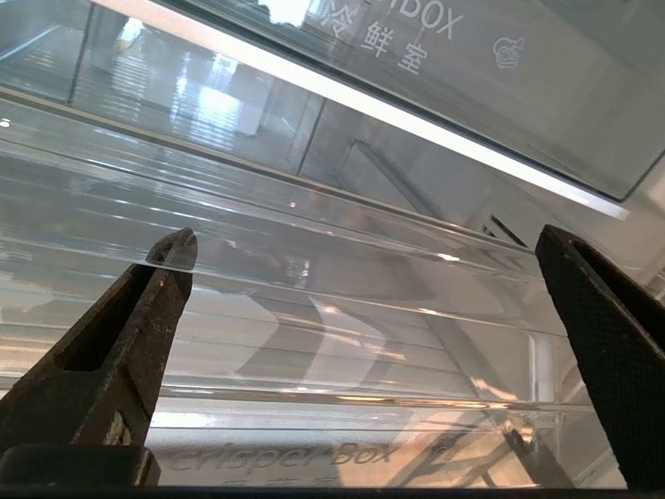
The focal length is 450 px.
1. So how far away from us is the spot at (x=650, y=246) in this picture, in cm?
29.2 cm
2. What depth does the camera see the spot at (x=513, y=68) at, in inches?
8.5 in
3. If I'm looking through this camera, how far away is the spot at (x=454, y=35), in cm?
19.8 cm
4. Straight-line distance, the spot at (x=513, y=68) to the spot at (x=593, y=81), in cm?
5.2 cm
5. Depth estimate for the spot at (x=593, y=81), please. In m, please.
0.233 m
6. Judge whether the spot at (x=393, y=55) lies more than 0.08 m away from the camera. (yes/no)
yes
